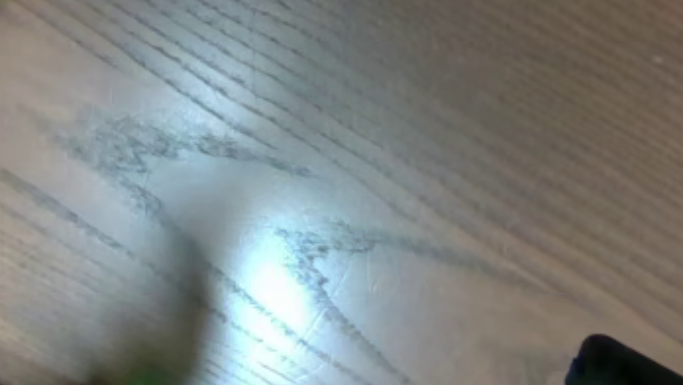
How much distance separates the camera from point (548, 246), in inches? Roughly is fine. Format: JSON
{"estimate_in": 11}
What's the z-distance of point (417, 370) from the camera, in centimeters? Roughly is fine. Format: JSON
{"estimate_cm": 30}
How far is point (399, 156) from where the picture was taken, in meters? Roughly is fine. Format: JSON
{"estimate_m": 0.26}
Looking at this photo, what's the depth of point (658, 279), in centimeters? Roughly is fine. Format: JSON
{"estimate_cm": 27}
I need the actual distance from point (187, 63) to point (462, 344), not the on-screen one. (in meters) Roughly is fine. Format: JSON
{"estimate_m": 0.17}
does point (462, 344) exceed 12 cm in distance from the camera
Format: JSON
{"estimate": true}
